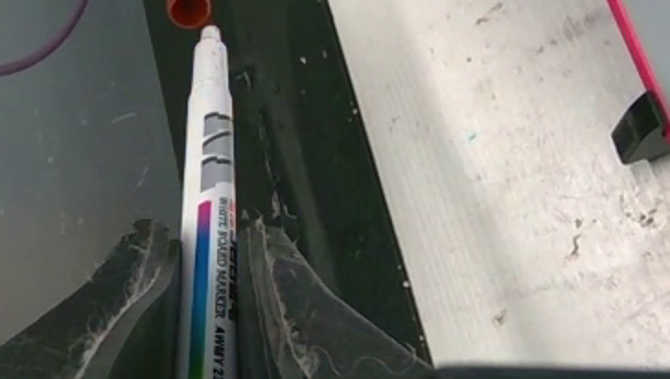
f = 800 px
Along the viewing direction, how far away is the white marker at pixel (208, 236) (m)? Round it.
~0.14 meters
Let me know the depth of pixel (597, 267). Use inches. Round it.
~13 inches
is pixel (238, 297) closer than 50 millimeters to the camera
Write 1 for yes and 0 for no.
0
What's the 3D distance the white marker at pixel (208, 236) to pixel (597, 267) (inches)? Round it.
~9 inches
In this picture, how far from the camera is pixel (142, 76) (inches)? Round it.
~20 inches
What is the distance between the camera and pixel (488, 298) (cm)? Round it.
~35 centimeters
